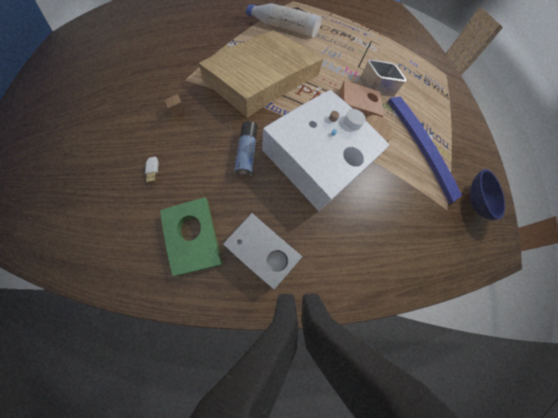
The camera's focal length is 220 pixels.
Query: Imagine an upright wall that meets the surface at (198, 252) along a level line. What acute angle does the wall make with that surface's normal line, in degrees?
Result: ~0 degrees
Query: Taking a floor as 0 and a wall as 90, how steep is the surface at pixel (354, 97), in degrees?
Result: ~0 degrees
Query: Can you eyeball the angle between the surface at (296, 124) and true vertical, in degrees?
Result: ~90 degrees
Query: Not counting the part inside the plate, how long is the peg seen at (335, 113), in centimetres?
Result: ~1 cm
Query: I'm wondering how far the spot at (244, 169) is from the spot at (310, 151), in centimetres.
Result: ~8 cm
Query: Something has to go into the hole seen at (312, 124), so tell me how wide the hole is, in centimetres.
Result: ~1 cm
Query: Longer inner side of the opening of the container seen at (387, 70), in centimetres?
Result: ~6 cm
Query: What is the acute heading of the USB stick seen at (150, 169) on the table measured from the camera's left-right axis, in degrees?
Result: ~81 degrees
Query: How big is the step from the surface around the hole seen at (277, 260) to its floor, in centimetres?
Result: ~2 cm
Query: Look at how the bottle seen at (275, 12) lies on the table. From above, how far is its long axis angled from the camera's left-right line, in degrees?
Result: ~25 degrees
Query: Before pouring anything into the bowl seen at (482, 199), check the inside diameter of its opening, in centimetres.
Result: ~8 cm
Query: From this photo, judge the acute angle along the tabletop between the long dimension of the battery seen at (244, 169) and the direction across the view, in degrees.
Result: ~87 degrees
